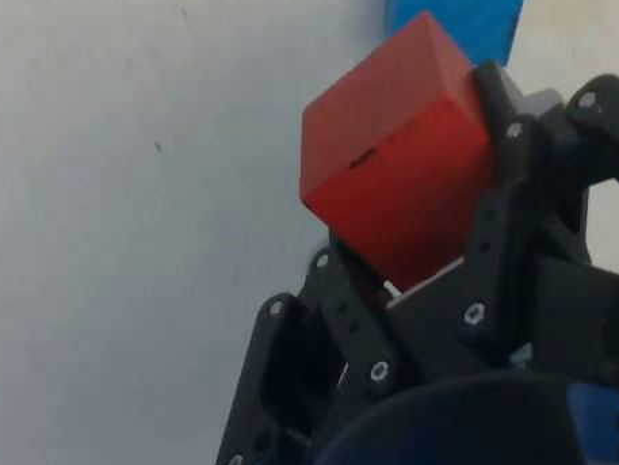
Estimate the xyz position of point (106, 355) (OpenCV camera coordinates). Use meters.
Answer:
(-0.122, 0.074, 0.496)

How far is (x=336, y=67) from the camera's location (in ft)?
1.296

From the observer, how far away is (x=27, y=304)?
0.477 meters

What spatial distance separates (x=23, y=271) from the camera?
46.5 cm

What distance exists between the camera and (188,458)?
0.542m

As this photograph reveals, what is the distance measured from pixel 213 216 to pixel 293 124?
0.069 meters

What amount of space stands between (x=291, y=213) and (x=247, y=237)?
29 mm

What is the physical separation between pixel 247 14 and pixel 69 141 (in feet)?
0.371

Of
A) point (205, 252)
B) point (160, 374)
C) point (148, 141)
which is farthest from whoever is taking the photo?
point (160, 374)

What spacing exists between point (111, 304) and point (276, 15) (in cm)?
19.5

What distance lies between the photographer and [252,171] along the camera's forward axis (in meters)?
0.427

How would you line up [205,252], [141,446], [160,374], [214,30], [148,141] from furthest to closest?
1. [141,446]
2. [160,374]
3. [205,252]
4. [148,141]
5. [214,30]

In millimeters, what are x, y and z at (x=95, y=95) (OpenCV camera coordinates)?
(-104, -66, 407)

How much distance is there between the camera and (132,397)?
0.514 meters

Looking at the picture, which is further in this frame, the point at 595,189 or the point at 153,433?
the point at 153,433

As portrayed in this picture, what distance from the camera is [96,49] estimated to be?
1.297 ft

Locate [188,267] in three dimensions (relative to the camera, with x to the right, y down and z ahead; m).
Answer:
(-0.067, 0.020, 0.460)

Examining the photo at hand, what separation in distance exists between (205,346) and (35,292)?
0.100 metres

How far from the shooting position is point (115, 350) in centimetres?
49.4

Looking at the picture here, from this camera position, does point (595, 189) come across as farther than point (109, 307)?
No

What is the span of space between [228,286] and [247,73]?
0.417 feet

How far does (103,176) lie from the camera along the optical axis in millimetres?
431

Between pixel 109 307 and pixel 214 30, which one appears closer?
pixel 214 30
